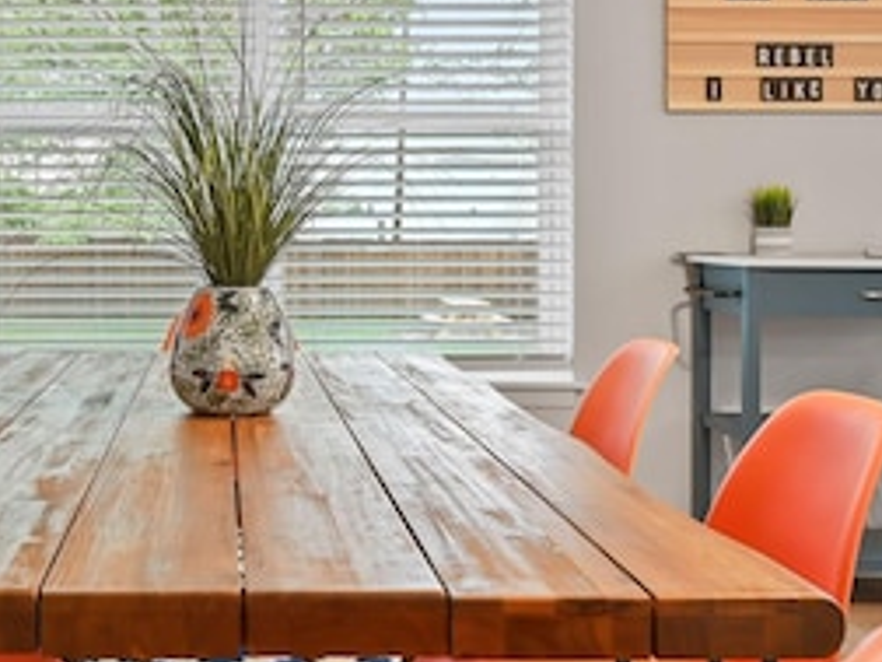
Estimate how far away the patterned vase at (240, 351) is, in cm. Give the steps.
Edge pixels: (232, 286), (232, 416)
Actual size ≈ 18.7 cm
Size in the image = 416 − 286 = 130 px
Focal length ≈ 1380 px
Depth = focal length × actual size ÷ size in the image = 1380 × 18.7 ÷ 130 = 198.5 cm
